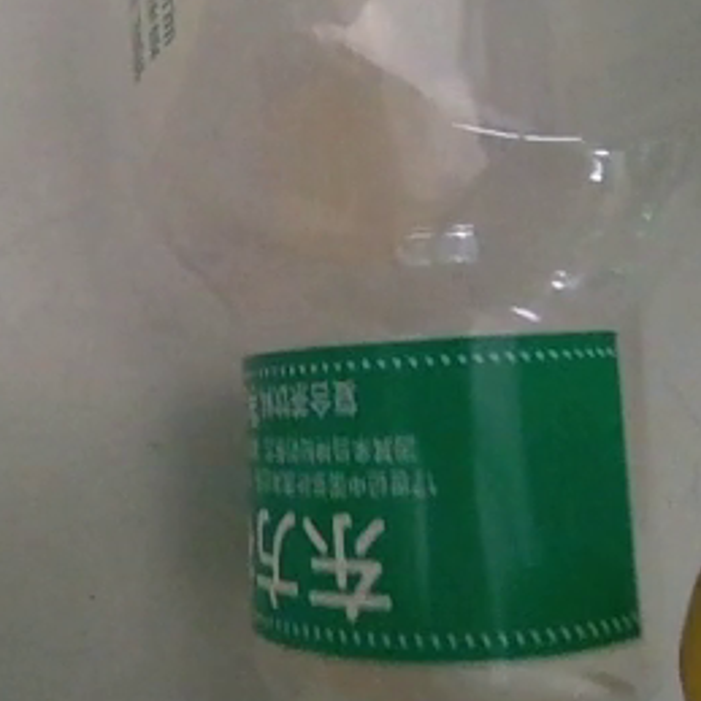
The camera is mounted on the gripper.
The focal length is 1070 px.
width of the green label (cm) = 3.3
